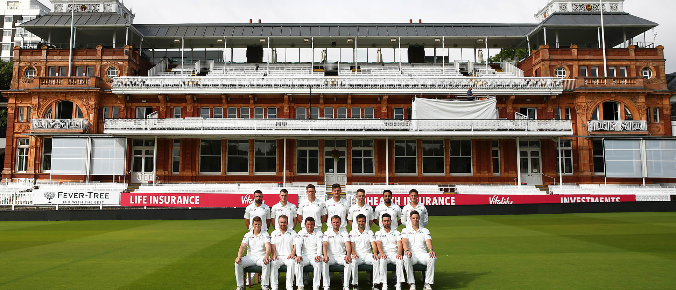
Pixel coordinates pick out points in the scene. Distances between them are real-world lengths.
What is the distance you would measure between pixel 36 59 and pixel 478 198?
1123 inches

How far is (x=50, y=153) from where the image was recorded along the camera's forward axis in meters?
27.0

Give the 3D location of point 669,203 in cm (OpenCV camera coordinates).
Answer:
(1417, 249, 1912)

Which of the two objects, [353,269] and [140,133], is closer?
[353,269]

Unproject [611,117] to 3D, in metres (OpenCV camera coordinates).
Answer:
(16.92, -1.70, 27.70)

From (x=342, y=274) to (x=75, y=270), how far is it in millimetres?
4935

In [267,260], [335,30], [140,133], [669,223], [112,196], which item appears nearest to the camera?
[267,260]

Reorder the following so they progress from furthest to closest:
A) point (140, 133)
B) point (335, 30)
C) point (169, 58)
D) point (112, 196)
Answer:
1. point (169, 58)
2. point (335, 30)
3. point (140, 133)
4. point (112, 196)

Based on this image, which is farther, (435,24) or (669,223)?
(435,24)

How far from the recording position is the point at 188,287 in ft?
23.0

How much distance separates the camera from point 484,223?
612 inches

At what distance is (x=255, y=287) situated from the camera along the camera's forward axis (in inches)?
288

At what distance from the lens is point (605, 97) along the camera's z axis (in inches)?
1073

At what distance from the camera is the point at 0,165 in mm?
37125

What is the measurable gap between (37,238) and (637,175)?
28.6 meters

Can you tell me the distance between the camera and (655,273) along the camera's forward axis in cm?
763

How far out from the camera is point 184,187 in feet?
75.5

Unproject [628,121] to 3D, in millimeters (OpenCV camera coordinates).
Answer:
(17278, -1403, 26547)

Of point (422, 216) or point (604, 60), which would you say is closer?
point (422, 216)

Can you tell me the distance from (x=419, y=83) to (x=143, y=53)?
793 inches

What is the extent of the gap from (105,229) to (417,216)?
1149 cm

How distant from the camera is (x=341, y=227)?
823 cm

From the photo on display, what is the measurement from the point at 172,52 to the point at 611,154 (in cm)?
3542
